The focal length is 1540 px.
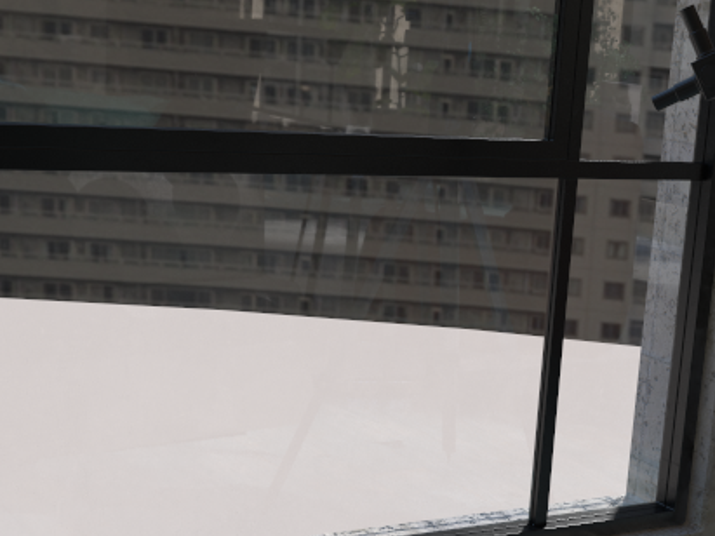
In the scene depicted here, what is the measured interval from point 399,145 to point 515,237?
0.88 feet

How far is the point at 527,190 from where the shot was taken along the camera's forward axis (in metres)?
2.48

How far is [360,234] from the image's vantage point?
7.72ft

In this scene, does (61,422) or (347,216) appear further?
(347,216)

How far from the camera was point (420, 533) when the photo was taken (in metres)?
2.50

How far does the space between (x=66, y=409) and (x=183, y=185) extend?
0.35 m

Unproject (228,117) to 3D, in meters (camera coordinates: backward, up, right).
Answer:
(-2.23, 0.21, -0.18)

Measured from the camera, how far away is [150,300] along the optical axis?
87.4 inches

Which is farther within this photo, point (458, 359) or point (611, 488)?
point (611, 488)

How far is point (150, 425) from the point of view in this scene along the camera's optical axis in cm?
225

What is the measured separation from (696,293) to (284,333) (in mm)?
779

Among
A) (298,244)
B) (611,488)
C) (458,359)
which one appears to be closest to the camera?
(298,244)

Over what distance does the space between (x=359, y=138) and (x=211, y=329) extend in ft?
1.16

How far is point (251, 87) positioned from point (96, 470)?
0.58m

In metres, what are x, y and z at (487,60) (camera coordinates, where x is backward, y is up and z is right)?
(-2.40, 0.32, 0.20)

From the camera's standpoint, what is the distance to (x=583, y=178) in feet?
8.26

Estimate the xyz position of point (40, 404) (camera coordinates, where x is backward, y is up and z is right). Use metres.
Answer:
(-2.17, -0.19, -0.43)

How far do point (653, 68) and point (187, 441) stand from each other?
977mm

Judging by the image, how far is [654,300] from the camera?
8.68 feet

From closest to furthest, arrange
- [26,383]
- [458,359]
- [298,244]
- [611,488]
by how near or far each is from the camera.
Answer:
[26,383]
[298,244]
[458,359]
[611,488]

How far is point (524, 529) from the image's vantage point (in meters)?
2.58

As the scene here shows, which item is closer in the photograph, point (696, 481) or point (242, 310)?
point (242, 310)

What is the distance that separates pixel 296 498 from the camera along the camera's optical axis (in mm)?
2384
